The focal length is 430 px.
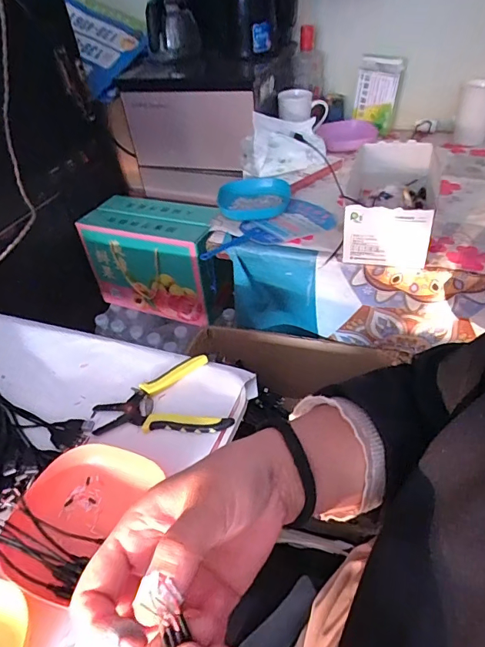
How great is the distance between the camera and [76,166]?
982 mm

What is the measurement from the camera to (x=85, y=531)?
41.1 centimetres

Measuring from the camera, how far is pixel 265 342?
2.775ft

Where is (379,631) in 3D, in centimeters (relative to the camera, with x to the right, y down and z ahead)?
(7.4, 16.6, 23.2)

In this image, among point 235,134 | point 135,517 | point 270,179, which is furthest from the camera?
point 235,134

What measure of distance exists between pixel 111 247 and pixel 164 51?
44.5 centimetres

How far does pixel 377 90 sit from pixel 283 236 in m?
0.540

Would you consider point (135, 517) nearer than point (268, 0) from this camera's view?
Yes

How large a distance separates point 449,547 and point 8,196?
92.7cm

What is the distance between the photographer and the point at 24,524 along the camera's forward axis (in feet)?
1.304

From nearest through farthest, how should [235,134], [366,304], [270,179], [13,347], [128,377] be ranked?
[128,377]
[13,347]
[366,304]
[270,179]
[235,134]

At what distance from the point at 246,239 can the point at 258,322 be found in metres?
0.187

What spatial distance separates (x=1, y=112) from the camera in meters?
0.805

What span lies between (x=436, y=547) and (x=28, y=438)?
17.59 inches

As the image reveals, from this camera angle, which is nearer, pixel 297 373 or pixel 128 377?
pixel 128 377

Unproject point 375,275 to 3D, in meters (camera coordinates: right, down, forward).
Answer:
(0.207, -0.075, 0.671)

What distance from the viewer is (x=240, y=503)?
0.225 m

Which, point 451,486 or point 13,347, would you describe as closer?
point 451,486

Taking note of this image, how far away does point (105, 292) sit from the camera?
1.123 metres

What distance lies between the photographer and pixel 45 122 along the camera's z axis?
2.947ft

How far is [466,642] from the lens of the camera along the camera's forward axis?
0.637 feet

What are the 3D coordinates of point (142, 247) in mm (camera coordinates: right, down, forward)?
(-223, -168, 957)

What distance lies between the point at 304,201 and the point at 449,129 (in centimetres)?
42.7
